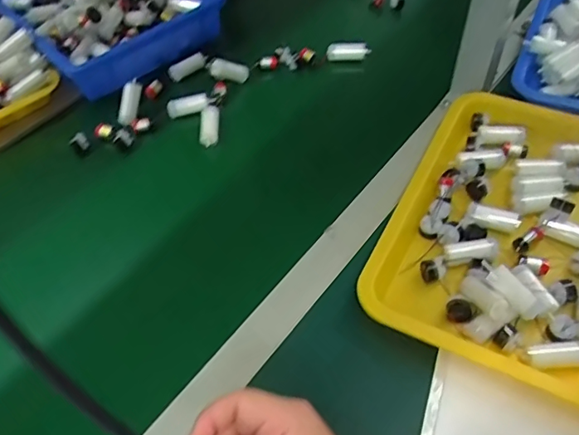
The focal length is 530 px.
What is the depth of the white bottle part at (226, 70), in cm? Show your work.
Edge pixels: (207, 66), (249, 76)
Actual size ≈ 5.7 cm
Size in pixels = √((249 - 207)² + (76 - 66)²) = 43 px
Distance = focal length · actual size / size in pixels = 530 · 5.7 / 43 = 70.3 cm
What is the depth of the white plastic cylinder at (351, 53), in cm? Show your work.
Edge pixels: (326, 51), (371, 51)
Actual size ≈ 6.3 cm
Size in pixels = 371 - 326 = 45 px
Distance = focal length · actual size / size in pixels = 530 · 6.3 / 45 = 74.2 cm
